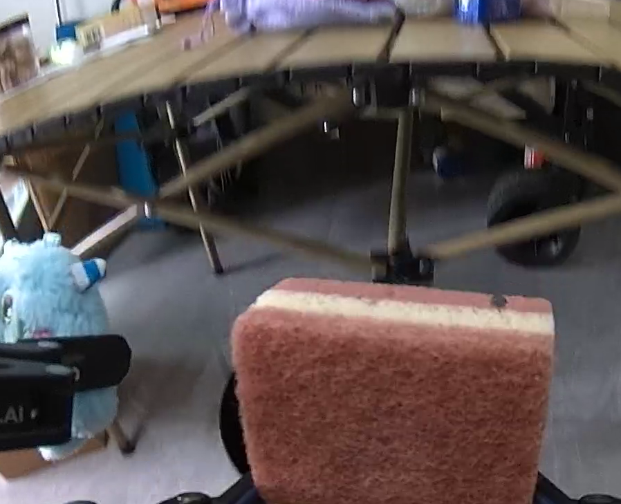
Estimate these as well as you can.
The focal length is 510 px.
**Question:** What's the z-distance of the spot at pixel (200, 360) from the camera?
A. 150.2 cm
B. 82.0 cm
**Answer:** B.

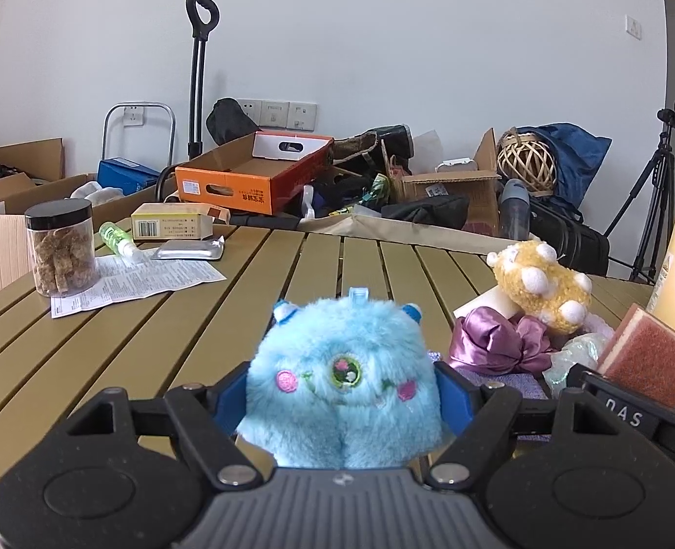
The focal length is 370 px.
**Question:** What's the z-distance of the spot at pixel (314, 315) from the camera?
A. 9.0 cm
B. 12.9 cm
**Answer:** B.

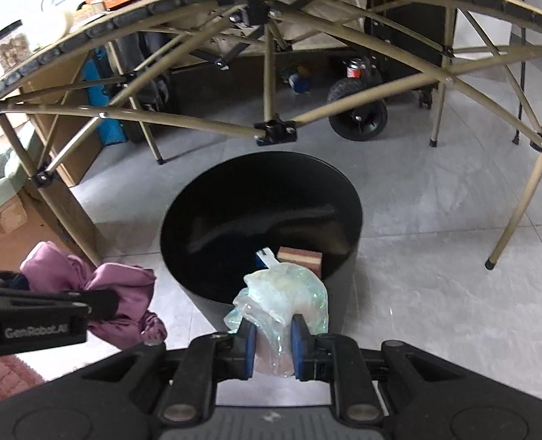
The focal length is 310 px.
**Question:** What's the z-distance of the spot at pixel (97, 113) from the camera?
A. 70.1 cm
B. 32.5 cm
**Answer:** B.

